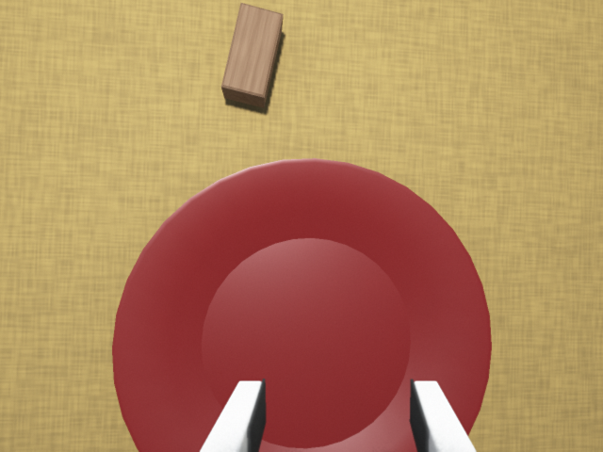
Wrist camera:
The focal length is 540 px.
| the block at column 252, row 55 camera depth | 35.2 cm |
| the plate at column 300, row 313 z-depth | 37.9 cm |
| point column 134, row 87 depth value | 37.7 cm |
